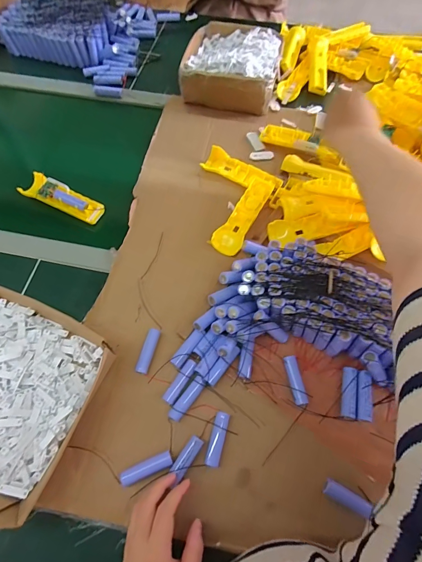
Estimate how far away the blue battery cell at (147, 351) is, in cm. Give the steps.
Edges: (155, 328), (140, 373)
True span ≈ 7.1 cm
Span in pixels = √((155 − 140)² + (373 − 328)²) = 47 px
Focal length ≈ 320 px
Depth = focal length × true span ÷ span in pixels = 320 × 7.1 ÷ 47 = 48.3 cm
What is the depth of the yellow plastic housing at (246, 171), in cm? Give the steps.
Edges: (209, 154), (276, 189)
True span ≈ 15.1 cm
Span in pixels = √((276 − 209)² + (189 − 154)²) = 76 px
Depth = focal length × true span ÷ span in pixels = 320 × 15.1 ÷ 76 = 63.6 cm
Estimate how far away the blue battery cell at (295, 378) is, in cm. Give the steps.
Edges: (287, 356), (303, 407)
True span ≈ 7.6 cm
Span in pixels = √((303 − 287)² + (407 − 356)²) = 53 px
Depth = focal length × true span ÷ span in pixels = 320 × 7.6 ÷ 53 = 45.9 cm
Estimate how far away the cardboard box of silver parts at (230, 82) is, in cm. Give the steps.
Edges: (181, 60), (276, 75)
True span ≈ 22.3 cm
Span in pixels = √((276 − 181)² + (75 − 60)²) = 96 px
Depth = focal length × true span ÷ span in pixels = 320 × 22.3 ÷ 96 = 74.3 cm
